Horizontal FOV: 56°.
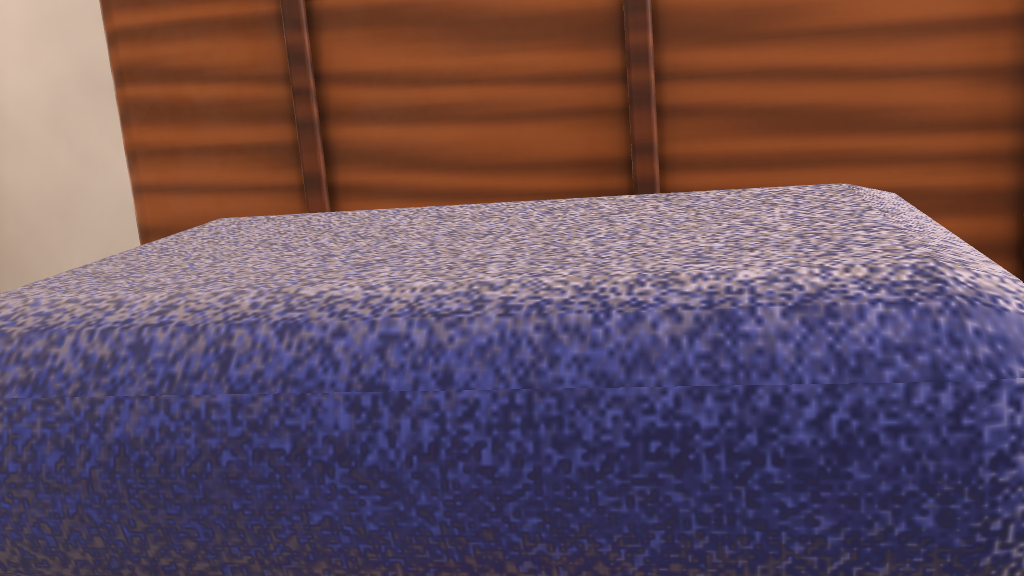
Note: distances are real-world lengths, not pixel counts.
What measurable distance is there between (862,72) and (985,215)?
0.530 ft

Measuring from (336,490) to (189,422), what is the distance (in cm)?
6.6

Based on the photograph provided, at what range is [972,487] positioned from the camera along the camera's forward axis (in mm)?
325

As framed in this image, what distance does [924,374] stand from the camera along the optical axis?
1.079 feet

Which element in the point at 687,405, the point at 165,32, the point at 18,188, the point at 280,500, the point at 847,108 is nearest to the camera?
the point at 687,405

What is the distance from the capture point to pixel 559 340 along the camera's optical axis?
0.36m

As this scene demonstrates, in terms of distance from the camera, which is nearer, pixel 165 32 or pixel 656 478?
pixel 656 478

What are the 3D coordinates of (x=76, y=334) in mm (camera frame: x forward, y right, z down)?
(408, -185, 20)

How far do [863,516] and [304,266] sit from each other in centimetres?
27.6

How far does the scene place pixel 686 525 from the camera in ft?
1.14

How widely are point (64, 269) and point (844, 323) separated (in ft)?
5.13

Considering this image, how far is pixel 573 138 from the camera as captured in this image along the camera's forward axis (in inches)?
35.05

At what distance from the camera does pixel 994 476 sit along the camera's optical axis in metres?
0.32

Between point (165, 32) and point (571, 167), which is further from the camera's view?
point (165, 32)

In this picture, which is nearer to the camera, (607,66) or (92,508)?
(92,508)

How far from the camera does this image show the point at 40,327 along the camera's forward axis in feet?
1.37

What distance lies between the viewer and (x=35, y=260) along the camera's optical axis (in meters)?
1.57

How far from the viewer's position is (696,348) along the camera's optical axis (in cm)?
35.0

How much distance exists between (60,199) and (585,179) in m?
1.11

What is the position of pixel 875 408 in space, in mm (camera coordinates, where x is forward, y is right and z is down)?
(330, 125, 41)

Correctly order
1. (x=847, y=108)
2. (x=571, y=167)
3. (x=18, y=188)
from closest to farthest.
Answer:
(x=847, y=108)
(x=571, y=167)
(x=18, y=188)

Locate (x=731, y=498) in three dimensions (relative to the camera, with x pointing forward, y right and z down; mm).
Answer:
(341, 78, 75)

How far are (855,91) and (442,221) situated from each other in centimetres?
43.6
